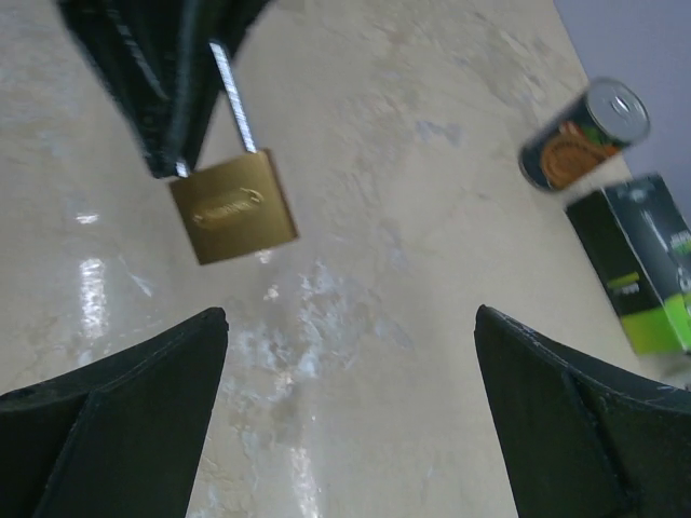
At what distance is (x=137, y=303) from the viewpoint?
13.35 inches

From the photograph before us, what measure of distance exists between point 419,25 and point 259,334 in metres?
0.427

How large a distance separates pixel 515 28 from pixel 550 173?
0.249 meters

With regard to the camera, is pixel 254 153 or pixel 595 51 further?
pixel 595 51

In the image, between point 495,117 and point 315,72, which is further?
point 495,117

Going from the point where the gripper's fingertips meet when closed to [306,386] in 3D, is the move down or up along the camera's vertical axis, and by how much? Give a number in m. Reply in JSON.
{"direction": "down", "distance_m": 0.083}

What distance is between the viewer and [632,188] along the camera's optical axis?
18.06 inches

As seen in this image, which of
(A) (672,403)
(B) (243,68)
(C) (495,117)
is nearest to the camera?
(A) (672,403)

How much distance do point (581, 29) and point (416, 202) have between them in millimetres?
392

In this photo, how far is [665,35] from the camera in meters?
0.487

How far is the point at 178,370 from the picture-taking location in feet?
0.353

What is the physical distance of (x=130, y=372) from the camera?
0.087 metres

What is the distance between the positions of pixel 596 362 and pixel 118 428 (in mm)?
101

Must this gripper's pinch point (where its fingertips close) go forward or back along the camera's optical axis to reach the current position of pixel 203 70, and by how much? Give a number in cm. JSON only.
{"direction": "forward", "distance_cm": 3.6}

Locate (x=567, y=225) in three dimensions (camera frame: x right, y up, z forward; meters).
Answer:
(0.246, 0.047, 0.486)

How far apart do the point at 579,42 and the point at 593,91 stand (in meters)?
0.246

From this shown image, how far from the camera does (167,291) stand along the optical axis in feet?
1.143

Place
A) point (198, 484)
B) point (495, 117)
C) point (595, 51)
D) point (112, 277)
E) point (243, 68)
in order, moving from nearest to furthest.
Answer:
point (198, 484)
point (112, 277)
point (243, 68)
point (495, 117)
point (595, 51)

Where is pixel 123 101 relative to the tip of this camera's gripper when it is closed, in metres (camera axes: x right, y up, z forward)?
(-0.104, 0.092, 0.042)

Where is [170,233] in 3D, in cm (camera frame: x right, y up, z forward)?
(-15.8, 2.8, 36.4)

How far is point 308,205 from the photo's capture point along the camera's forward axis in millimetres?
407

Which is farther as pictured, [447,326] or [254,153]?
[447,326]

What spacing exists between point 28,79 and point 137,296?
22.4 centimetres

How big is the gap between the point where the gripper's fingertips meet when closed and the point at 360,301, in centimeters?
24.1

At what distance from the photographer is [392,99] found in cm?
47.7

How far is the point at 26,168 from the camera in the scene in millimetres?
349

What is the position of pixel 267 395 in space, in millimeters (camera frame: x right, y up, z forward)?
(-70, -105, 344)
